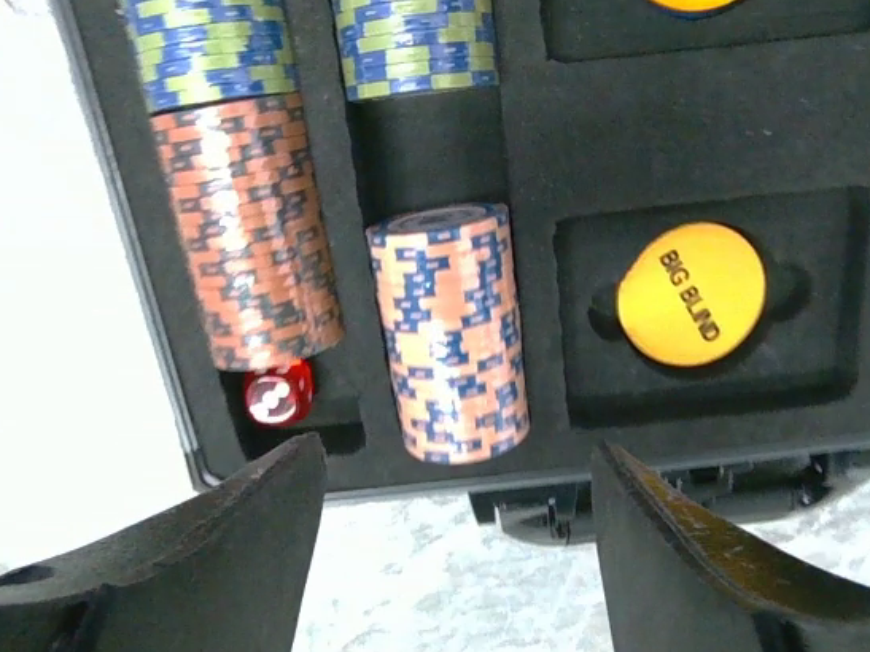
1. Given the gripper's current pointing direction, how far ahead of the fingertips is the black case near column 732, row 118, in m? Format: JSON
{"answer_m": 0.089}
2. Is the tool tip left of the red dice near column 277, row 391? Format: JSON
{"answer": false}
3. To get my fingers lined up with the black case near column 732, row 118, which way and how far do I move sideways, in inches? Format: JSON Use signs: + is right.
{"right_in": 2.8}
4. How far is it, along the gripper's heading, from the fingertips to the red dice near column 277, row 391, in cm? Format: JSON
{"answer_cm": 5.0}
